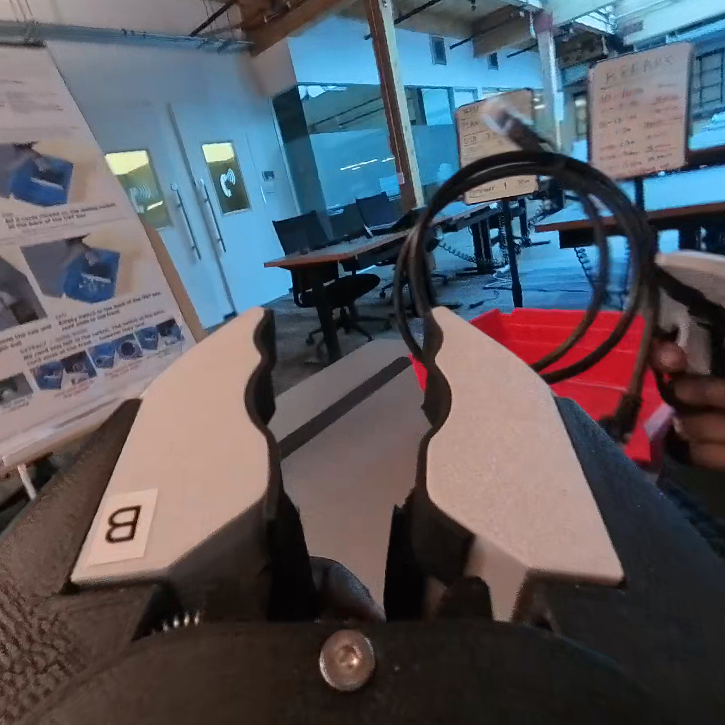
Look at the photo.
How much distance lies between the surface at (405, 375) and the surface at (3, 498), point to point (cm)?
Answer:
231.1 cm
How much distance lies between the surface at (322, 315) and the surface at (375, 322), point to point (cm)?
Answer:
89.8 cm
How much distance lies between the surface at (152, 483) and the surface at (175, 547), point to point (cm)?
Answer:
1.4 cm
